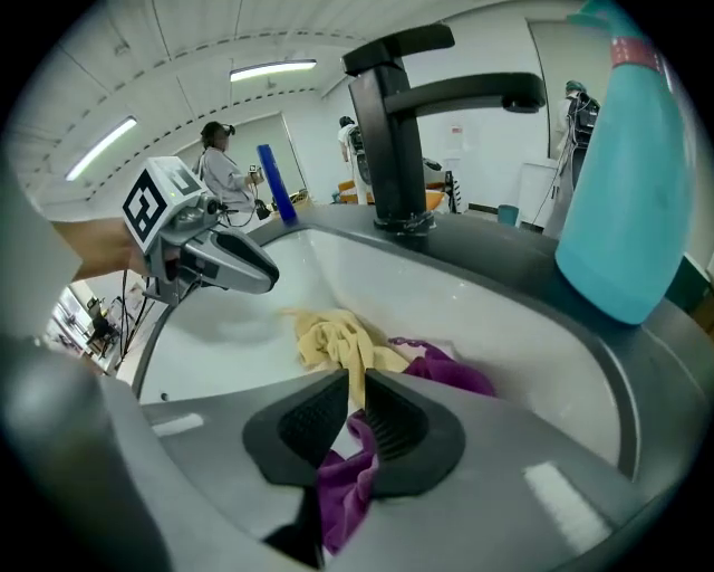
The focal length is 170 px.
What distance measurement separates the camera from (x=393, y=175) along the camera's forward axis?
0.152m

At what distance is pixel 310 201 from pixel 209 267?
3958 millimetres

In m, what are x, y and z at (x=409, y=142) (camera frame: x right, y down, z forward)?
(0.054, -0.141, 0.132)

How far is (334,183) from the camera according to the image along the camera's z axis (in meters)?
4.069

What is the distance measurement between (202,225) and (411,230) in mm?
241

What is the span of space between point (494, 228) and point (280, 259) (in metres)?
0.347

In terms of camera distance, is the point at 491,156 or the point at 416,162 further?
the point at 491,156

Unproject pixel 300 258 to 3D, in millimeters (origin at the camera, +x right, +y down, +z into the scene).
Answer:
(-109, -56, 330)

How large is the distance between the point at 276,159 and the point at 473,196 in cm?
409.5

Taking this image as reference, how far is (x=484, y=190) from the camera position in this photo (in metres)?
1.858

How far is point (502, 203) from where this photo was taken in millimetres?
1759

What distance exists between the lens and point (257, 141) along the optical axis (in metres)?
2.760

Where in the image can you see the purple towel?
[447,372]

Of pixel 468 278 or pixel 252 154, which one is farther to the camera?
pixel 252 154

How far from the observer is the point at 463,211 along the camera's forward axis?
7.072 ft

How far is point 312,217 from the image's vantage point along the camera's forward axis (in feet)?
1.112

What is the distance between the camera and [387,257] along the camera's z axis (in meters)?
0.169

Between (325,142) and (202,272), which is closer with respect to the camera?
(202,272)
